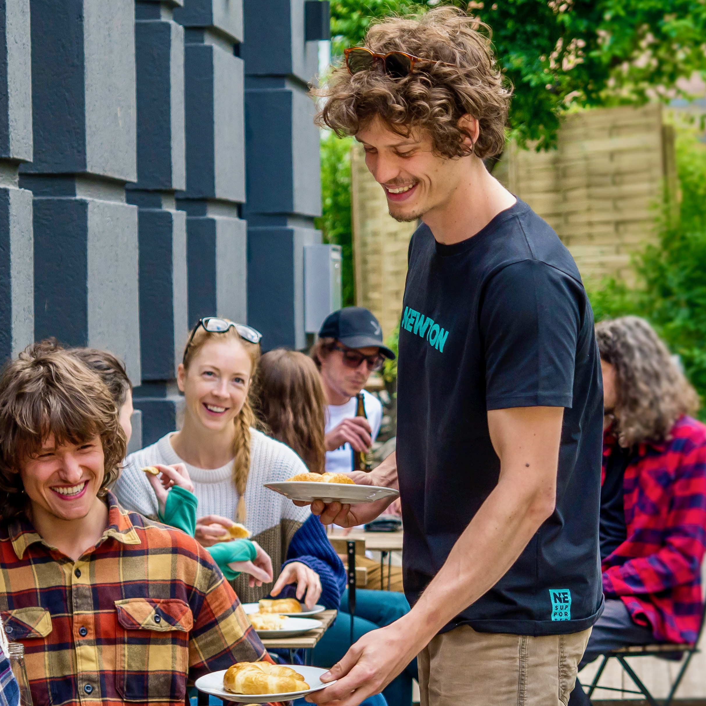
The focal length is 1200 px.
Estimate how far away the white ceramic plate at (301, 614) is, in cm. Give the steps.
Edges: (243, 609), (324, 611)
True span ≈ 25.9 cm
Span in pixels = √((324 − 243)² + (611 − 609)²) = 81 px
Depth = focal length × true span / span in pixels = 1200 × 25.9 / 81 = 383.7 cm
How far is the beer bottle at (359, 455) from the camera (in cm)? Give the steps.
Edges: (362, 391), (362, 471)
True span ≈ 39.2 cm
Span in pixels = 471 − 391 = 80 px
Depth = focal length × true span / span in pixels = 1200 × 39.2 / 80 = 588.0 cm
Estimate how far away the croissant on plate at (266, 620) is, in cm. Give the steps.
Edges: (247, 616), (285, 616)
True span ≈ 11.3 cm
Span in pixels = 285 − 247 = 38 px
Depth = focal length × true span / span in pixels = 1200 × 11.3 / 38 = 356.8 cm
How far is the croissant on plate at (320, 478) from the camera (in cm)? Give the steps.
Edges: (288, 478), (354, 481)
True span ≈ 18.0 cm
Span in pixels = √((354 − 288)² + (481 − 478)²) = 66 px
Depth = focal length × true span / span in pixels = 1200 × 18.0 / 66 = 327.3 cm
